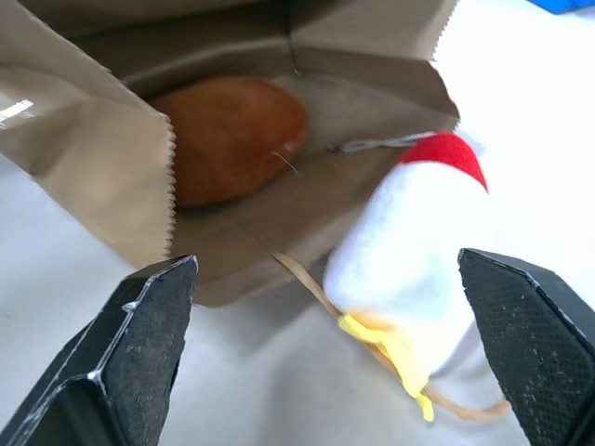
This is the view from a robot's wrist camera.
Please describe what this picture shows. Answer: Two dark gripper fingers are positioned near a white plush toy with red and yellow parts, beside an open brown paper bag that has a rust-brown plush item inside it.
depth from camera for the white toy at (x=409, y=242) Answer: 0.128 metres
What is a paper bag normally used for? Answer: Holding and carrying items
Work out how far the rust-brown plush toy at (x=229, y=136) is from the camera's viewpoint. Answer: 0.188 metres
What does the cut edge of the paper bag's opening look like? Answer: The edge has a fine zigzag, serrated pattern.
